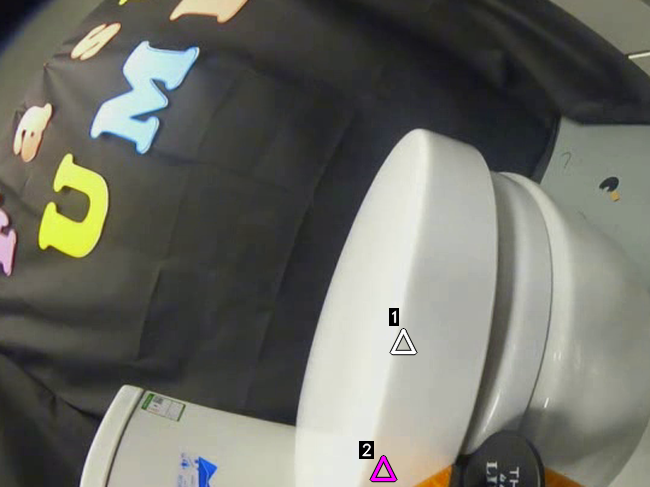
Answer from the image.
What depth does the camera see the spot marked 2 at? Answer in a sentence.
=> It's 11.9 cm away.
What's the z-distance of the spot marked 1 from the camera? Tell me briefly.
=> Estimated at 12.0 cm.
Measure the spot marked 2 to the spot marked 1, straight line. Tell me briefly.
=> Roughly 5.5 cm.
